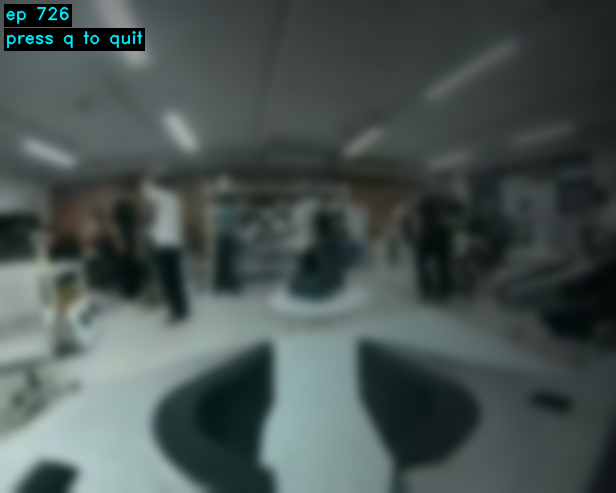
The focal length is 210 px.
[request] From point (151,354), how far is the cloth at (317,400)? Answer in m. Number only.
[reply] 1.85
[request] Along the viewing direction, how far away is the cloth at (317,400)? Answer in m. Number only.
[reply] 0.37
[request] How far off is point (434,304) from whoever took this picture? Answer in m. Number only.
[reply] 2.36
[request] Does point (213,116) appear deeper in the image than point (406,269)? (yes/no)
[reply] no
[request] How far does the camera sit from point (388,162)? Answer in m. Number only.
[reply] 5.28
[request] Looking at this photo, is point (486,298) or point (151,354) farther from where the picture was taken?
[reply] point (486,298)
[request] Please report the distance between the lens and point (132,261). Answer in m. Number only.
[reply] 2.54
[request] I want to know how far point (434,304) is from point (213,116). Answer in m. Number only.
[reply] 4.25
